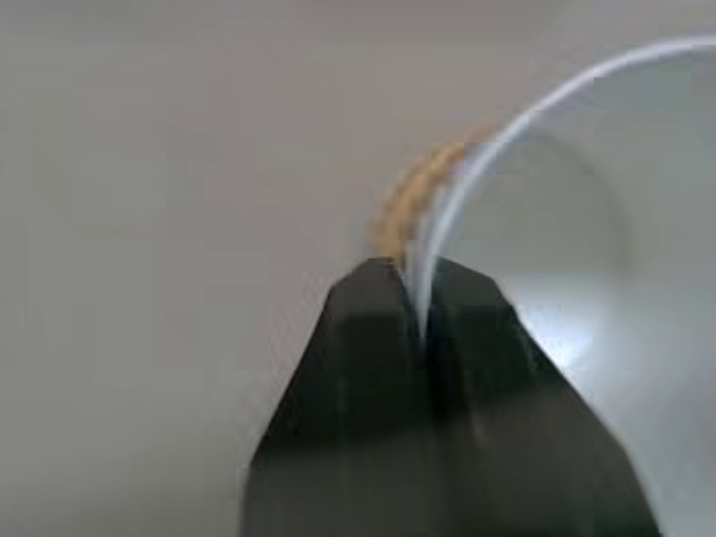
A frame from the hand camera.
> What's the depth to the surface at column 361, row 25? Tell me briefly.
175 millimeters or so.
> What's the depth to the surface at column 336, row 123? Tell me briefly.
177 millimeters or so.
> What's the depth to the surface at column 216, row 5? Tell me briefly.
161 millimeters or so.
